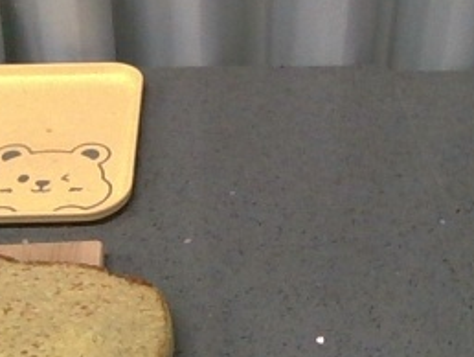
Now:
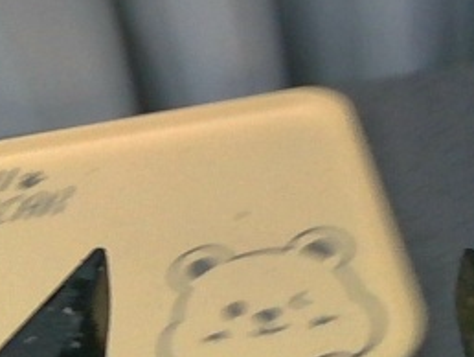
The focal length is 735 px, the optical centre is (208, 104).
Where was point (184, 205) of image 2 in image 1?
[13, 122]
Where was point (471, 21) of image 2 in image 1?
[243, 34]
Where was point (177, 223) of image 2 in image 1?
[4, 131]
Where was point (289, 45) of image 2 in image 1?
[119, 31]
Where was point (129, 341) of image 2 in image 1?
out of view
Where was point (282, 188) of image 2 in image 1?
[81, 120]
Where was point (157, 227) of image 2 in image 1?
out of view
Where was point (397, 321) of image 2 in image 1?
[118, 192]
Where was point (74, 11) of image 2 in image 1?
out of view
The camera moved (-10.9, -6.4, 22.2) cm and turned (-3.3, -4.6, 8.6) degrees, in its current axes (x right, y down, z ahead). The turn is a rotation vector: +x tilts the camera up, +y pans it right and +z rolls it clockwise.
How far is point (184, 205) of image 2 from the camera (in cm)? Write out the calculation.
In image 1: (13, 122)
Lens distortion: small
Without the rotation = (13, 122) rotated by (3.3, 4.6, -8.6) degrees = (77, 104)
Parallax in x = 77 - 184 = -107 px
Pixels from centre = 77 - 208 = -131 px
Depth = (focal length * move right - pixels from centre * move ahead) / parallax = (735 * (-10.9) - (-131) * 22.2) / (-107) = (-8011.5 - (-2908.2)) / (-107) = -5103.3 / (-107) = 47.7 cm
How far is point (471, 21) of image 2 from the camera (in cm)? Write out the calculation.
In image 1: (243, 34)
Lens distortion: small
Without the rotation = (243, 34) rotated by (3.3, 4.6, -8.6) degrees = (289, -18)
Parallax in x = 289 - 471 = -182 px
Pixels from centre = 289 - 208 = 81 px
Depth = (focal length * move right - pixels from centre * move ahead) / parallax = (735 * (-10.9) - 81 * 22.2) / (-182) = (-8011.5 - 1798.2) / (-182) = -9809.7 / (-182) = 53.9 cm
